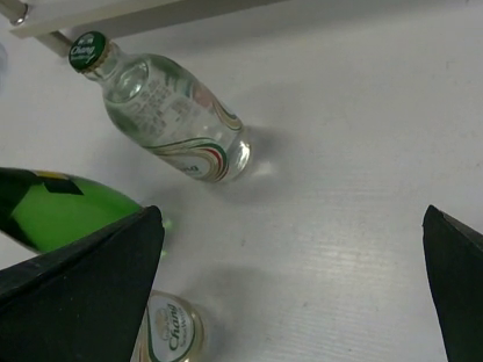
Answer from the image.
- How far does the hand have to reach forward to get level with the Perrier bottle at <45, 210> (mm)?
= 86
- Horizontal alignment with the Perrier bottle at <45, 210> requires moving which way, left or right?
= left
